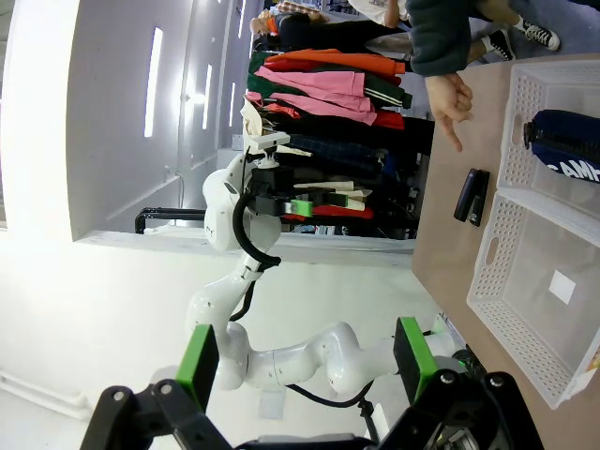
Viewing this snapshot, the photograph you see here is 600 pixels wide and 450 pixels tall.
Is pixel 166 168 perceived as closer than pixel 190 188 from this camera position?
Yes

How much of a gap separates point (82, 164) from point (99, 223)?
1.543 ft

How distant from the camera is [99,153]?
78.78 inches

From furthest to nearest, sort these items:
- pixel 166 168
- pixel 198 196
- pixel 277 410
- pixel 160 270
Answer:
1. pixel 198 196
2. pixel 166 168
3. pixel 277 410
4. pixel 160 270

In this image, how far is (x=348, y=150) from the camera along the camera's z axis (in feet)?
5.817

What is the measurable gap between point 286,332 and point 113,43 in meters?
2.298

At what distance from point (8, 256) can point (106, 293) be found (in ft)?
2.800

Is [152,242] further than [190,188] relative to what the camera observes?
No

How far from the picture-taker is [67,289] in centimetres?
178.7

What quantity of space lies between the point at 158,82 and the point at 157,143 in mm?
601

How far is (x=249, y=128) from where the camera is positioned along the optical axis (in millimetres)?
1838

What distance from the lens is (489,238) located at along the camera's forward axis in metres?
0.520

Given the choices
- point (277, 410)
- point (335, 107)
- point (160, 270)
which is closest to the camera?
point (335, 107)

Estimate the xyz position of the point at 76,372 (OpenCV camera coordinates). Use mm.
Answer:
(-1621, 1018, 1906)

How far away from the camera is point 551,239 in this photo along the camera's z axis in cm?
43.5

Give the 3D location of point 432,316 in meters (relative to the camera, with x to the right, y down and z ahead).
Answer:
(0.880, 0.577, 2.133)

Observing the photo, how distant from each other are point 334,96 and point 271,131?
0.384 meters

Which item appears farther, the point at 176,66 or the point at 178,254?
the point at 176,66

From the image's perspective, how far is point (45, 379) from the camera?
189.0cm

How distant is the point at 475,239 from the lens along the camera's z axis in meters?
0.668

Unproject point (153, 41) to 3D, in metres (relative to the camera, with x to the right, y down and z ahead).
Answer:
(-1.302, -1.654, 2.452)

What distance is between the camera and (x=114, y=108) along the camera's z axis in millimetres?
2090

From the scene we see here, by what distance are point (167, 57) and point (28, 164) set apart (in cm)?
184.9
